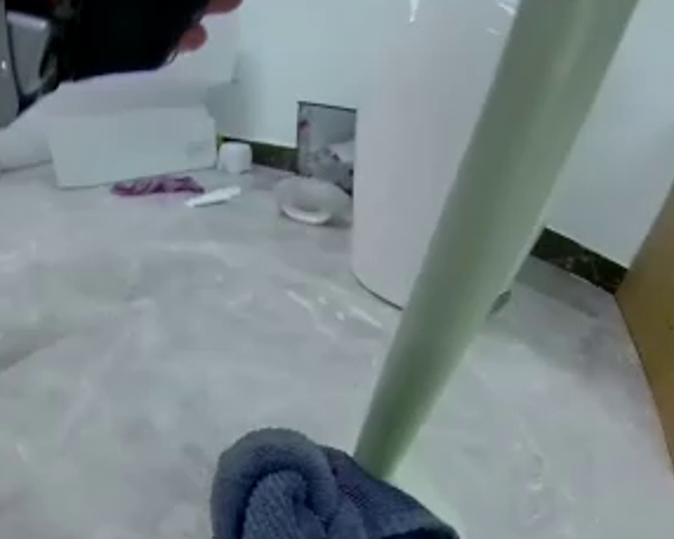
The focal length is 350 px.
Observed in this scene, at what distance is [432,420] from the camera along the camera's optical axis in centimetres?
37.2

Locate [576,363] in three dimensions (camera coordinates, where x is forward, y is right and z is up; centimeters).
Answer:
(56.9, 43.3, -14.2)

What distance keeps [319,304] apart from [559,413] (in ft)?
1.275

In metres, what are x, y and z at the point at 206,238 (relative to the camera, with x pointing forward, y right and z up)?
(0.728, -0.266, 0.071)

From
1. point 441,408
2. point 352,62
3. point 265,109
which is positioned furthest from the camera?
point 265,109

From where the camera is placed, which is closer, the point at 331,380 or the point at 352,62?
the point at 331,380

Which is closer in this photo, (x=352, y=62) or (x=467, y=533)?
(x=467, y=533)

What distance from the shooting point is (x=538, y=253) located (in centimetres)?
111.4

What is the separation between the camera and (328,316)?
20.94 inches

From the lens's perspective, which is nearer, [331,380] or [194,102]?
[331,380]

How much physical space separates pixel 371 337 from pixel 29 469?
439 millimetres

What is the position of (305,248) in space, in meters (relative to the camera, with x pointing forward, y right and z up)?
(0.759, -0.065, 0.045)

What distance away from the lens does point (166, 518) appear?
213 mm

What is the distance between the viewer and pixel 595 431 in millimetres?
411

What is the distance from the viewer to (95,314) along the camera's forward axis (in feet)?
1.450

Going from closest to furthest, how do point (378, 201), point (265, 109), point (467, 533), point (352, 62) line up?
point (467, 533), point (378, 201), point (352, 62), point (265, 109)

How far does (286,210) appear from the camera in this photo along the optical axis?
91.1 centimetres

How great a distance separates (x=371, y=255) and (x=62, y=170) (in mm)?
1052

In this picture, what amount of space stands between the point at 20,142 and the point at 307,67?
4.200 ft

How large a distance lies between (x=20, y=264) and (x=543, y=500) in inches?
35.29

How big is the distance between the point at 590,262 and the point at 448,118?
2.940 ft

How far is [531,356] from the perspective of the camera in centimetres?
55.1

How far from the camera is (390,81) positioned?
1.575 ft
